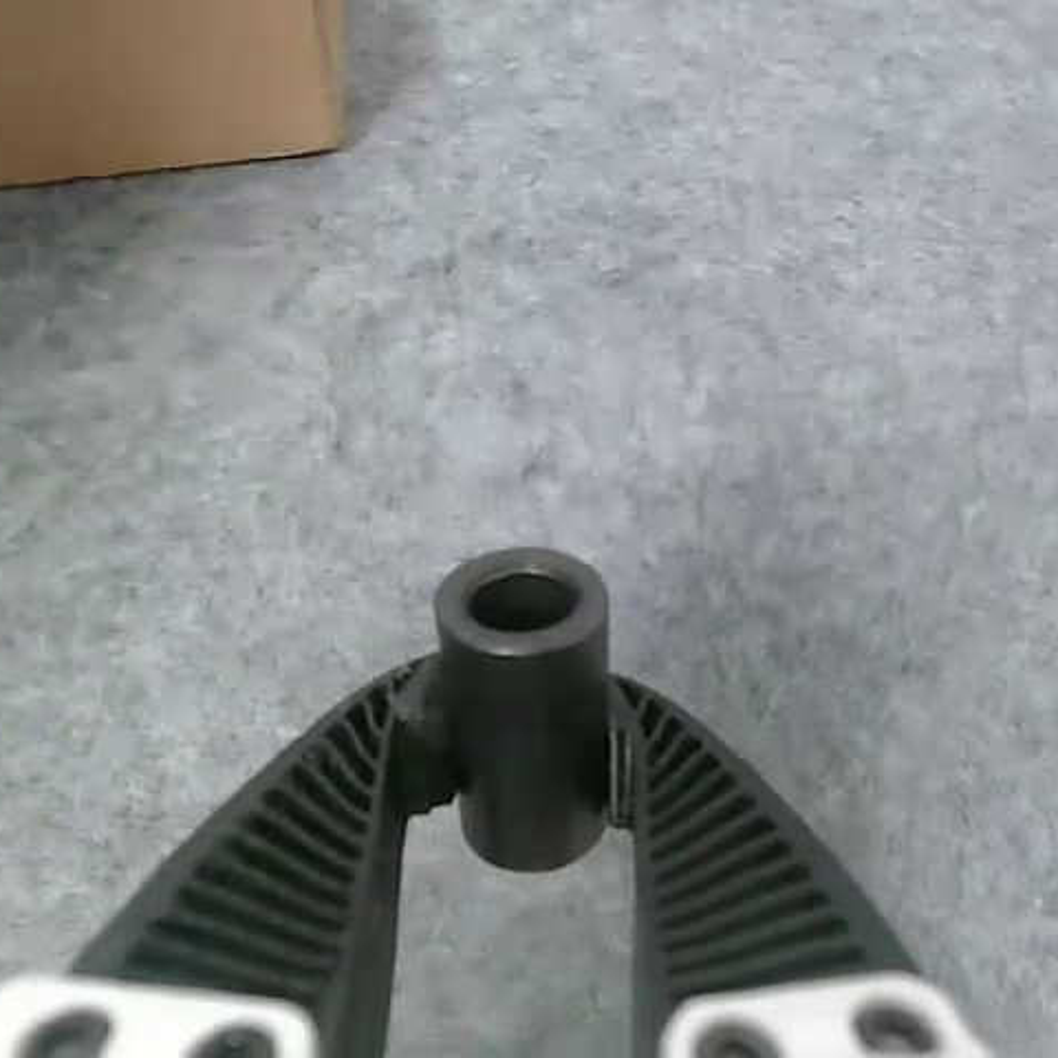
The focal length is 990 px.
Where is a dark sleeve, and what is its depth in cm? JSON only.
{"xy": [523, 695], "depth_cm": 11.2}
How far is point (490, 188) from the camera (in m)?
0.30
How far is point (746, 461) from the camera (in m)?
0.27
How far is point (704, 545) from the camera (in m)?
0.26
